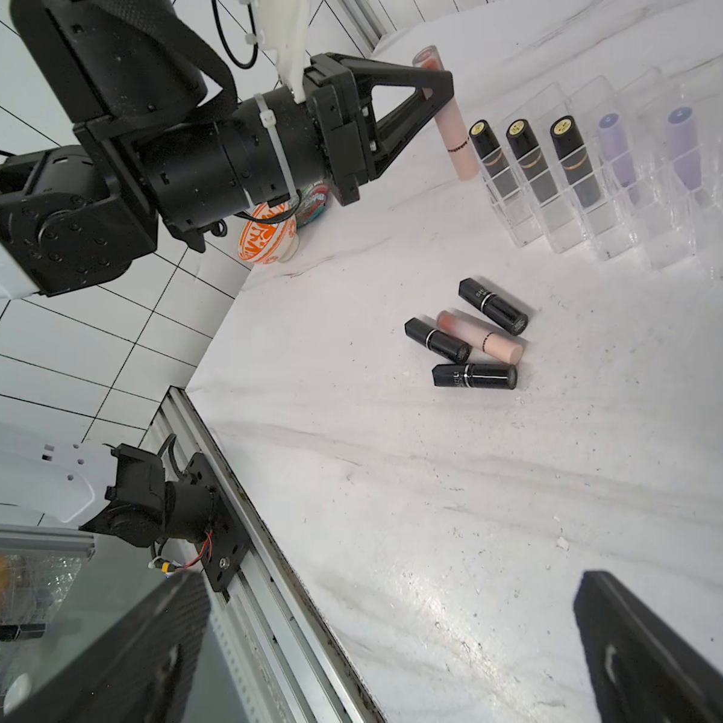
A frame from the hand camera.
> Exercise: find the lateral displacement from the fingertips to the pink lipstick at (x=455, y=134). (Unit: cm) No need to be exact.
Right 4 cm
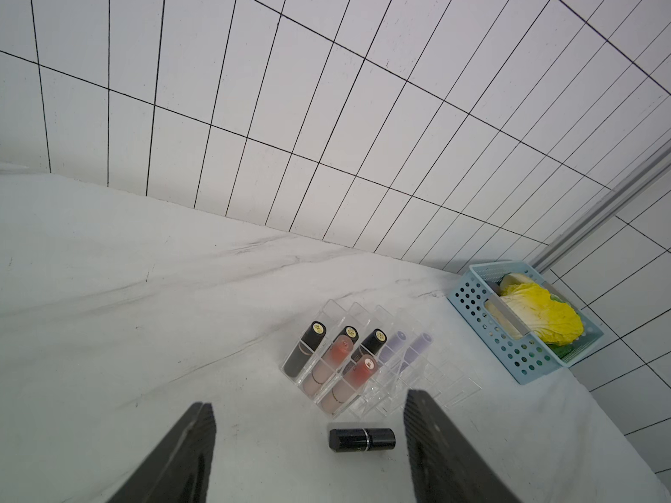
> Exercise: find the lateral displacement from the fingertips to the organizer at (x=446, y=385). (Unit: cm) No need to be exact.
Right 23 cm
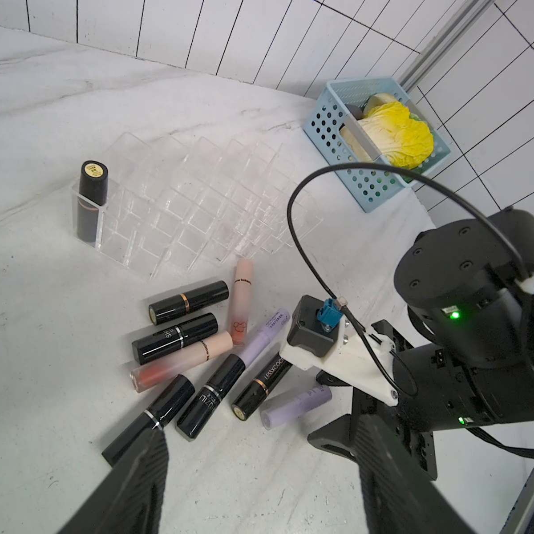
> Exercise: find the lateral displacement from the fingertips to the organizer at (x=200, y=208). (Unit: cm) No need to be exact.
Left 5 cm
